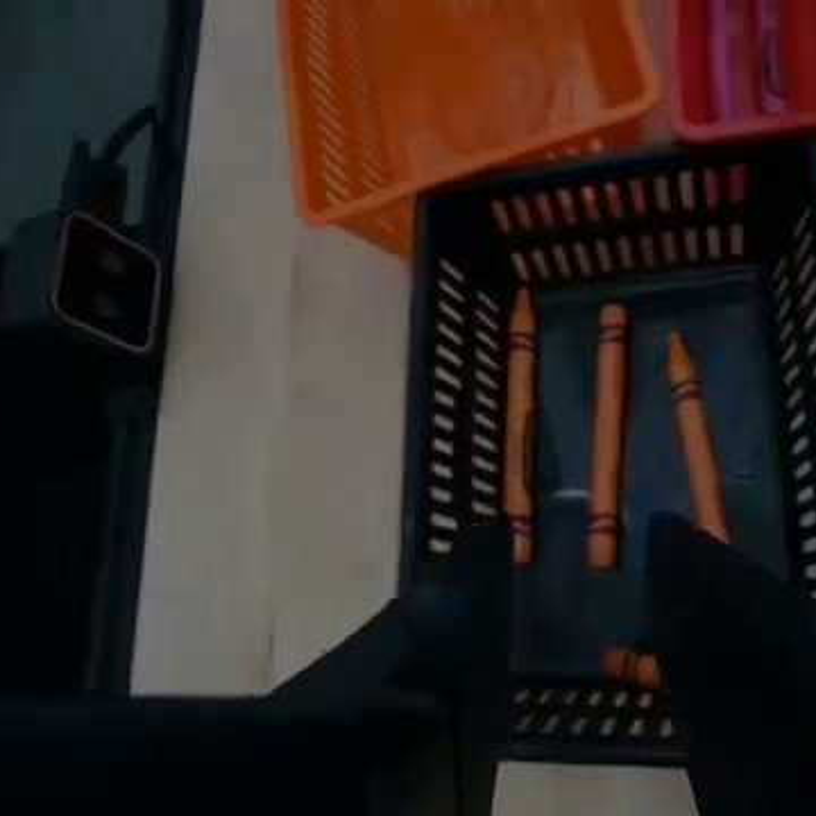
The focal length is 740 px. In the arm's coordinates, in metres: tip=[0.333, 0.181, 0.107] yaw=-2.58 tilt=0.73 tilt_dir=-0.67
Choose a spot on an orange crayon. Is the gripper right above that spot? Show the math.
Orange crayon: at (520, 327)
Where the gripper would land: (668, 596)
Error right in the image ≈ -0.042 m
Error up in the image ≈ 0.087 m
Image right, in the arm's axes = (cos(yaw), sin(yaw)) = (cos(-2.58), sin(-2.58)) = (-0.846, -0.533)
Image up, in the arm's axes = (-sin(yaw), cos(yaw)) = (0.533, -0.846)
Move = error right * image right + error up * image up = -0.042 * (-0.846, -0.533) + 0.087 * (0.533, -0.846) = (0.082, -0.051) m
New position = tip + move = (0.333, 0.181) + (0.082, -0.051) = (0.415, 0.130) m
Length of the move = sqrt(0.082^2 + (-0.051)^2) = 0.097 m
Lined up (within 0.02 m)? 0.097 >= 0.02, so no
